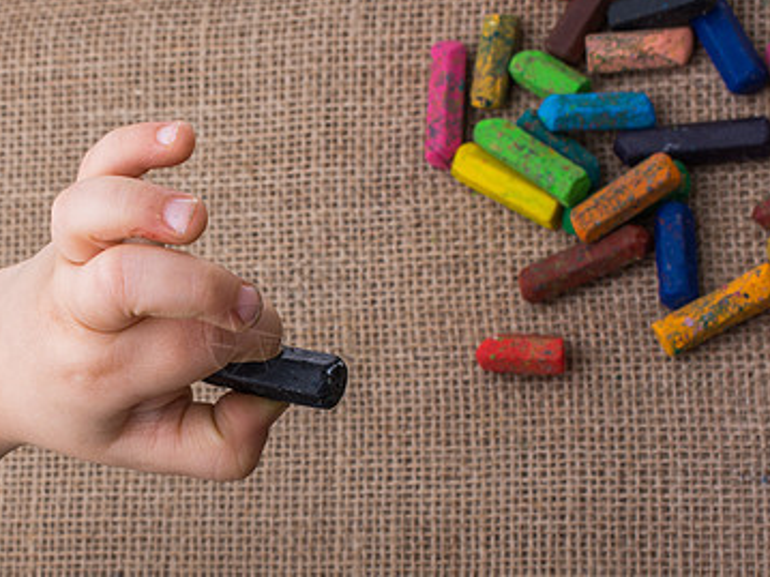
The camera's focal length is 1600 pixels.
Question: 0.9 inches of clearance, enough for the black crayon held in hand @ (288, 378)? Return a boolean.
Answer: true

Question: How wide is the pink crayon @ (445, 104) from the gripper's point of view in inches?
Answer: about 0.3 inches

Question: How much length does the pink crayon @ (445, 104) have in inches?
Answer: about 1.3 inches

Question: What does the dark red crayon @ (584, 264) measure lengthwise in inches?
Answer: about 1.4 inches

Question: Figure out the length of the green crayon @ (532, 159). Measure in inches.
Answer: about 1.3 inches

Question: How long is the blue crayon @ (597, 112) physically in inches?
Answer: about 1.2 inches

